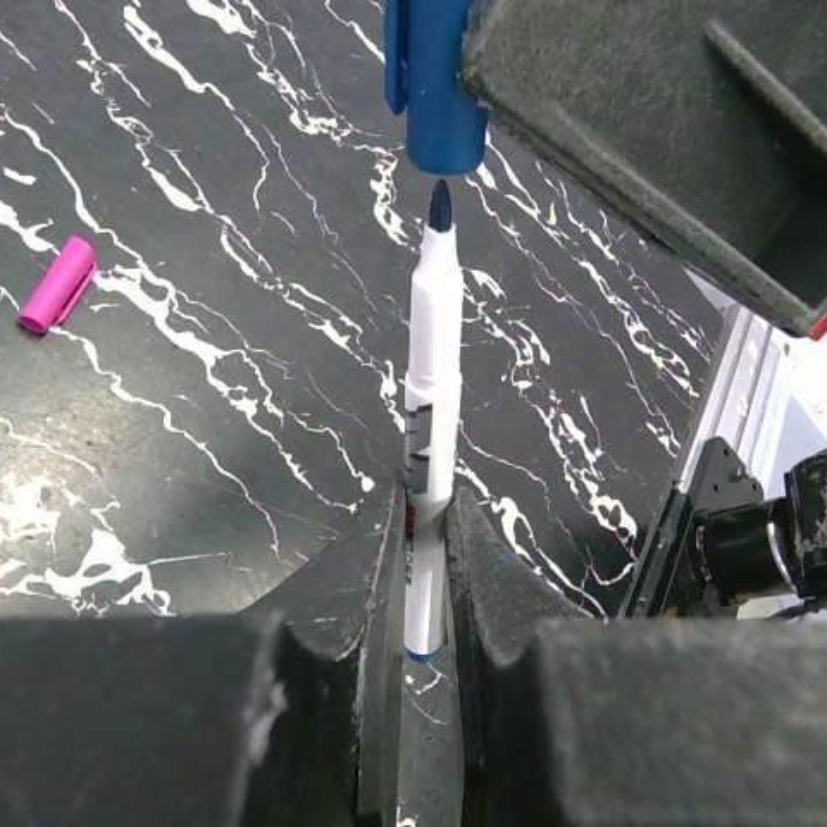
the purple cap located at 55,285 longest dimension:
4 cm.
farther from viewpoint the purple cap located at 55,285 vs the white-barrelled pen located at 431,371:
The purple cap.
